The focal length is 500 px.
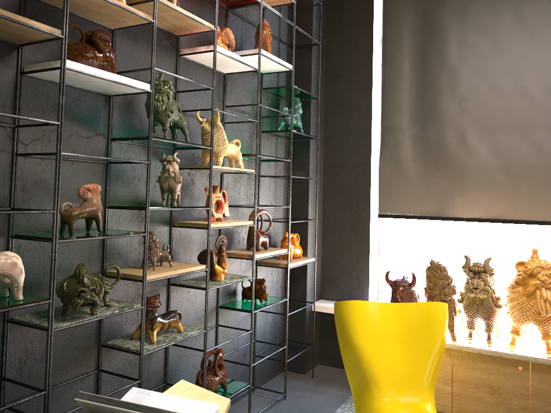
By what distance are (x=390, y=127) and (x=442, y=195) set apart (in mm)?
702

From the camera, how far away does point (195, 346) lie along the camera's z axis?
10.4 feet

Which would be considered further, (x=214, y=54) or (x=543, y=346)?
(x=543, y=346)

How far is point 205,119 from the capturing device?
2.92 metres

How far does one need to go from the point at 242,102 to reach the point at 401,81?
56.2 inches

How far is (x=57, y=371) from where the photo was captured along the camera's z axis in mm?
2276

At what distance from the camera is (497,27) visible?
12.2 feet

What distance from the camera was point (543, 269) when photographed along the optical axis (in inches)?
119

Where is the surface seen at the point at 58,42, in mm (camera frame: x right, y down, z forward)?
(-969, -730, 2172)

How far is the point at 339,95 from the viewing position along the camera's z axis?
4336mm

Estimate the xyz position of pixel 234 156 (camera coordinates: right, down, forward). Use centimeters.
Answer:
(-25, -32, 311)

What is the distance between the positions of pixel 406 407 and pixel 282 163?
6.93ft

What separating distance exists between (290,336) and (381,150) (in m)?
1.74

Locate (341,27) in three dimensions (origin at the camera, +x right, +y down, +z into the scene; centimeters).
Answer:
(59, -159, 432)

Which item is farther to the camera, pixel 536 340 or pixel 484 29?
pixel 484 29

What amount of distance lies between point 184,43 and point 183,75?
193 mm

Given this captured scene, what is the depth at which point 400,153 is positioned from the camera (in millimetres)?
4087

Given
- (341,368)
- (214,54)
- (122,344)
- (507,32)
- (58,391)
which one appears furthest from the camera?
(341,368)

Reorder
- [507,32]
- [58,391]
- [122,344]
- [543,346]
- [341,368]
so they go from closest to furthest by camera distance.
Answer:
[58,391] < [122,344] < [543,346] < [507,32] < [341,368]

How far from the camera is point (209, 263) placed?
2.79m

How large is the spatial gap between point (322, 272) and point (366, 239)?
50 centimetres

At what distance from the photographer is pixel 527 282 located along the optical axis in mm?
3058
